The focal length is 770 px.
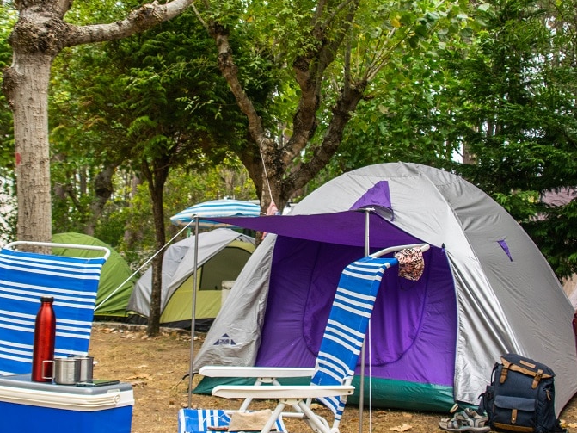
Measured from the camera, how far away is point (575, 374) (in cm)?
643

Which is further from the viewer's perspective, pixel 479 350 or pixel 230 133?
pixel 230 133

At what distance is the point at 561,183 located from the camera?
7.97 m

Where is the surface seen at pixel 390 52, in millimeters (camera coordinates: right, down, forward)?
(1151, -1836, 8722)

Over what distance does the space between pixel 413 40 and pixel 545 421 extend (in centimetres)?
432

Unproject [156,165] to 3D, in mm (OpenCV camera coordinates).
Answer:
(-1798, -688, 10500)

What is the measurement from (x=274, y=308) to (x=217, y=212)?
3337 mm

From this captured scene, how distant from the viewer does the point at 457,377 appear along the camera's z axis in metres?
5.78

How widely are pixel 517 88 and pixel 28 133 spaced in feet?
17.8

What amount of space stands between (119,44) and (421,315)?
525 centimetres

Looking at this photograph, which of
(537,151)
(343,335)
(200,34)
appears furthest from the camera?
(200,34)

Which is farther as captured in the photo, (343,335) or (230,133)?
(230,133)

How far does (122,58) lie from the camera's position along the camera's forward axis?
948 cm

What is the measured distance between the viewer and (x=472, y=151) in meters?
8.46

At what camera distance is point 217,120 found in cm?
965

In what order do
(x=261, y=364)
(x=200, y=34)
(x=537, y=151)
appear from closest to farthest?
(x=261, y=364), (x=537, y=151), (x=200, y=34)

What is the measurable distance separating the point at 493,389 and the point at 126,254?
11.7 metres

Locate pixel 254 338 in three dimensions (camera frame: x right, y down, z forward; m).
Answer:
(-0.29, 1.05, 6.63)

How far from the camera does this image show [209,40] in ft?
30.5

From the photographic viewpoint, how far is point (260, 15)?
8497mm

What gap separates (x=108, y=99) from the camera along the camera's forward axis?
383 inches

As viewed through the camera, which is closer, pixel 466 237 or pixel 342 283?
pixel 342 283

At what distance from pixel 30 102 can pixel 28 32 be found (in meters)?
0.43
